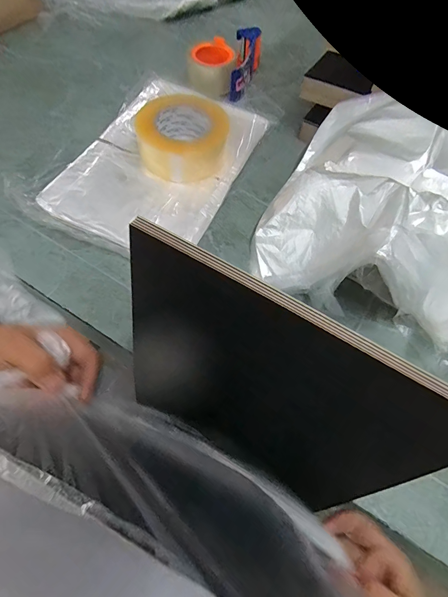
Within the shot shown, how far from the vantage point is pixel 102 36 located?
0.66 meters

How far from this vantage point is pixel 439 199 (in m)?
0.33

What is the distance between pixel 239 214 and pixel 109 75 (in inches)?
16.70

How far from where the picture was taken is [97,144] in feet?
1.65

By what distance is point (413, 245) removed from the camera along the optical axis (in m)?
0.31

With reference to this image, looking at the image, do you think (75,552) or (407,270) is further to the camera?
(407,270)

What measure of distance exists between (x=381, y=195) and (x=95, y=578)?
0.39 m

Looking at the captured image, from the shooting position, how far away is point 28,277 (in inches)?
16.46

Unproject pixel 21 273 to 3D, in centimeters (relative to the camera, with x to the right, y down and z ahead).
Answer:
(-25.8, -3.2, 41.8)

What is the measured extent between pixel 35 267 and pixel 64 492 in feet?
1.16

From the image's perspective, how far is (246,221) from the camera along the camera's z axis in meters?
0.48

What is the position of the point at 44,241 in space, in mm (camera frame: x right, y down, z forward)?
(-240, -76, 438)

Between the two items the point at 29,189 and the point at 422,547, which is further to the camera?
the point at 29,189

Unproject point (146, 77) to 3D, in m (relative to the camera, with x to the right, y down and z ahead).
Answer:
(-0.135, -0.385, 0.572)

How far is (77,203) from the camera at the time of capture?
452 mm

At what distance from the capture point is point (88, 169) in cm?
48.4

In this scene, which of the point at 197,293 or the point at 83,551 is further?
the point at 197,293

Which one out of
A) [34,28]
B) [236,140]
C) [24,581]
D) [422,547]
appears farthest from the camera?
[34,28]

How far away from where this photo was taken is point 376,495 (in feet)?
1.06

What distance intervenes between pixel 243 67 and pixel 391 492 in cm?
65.9

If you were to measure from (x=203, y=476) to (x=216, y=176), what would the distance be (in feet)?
1.33

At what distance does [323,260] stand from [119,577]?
1.099ft

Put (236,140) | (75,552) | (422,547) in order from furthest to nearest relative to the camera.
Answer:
(236,140) > (422,547) > (75,552)
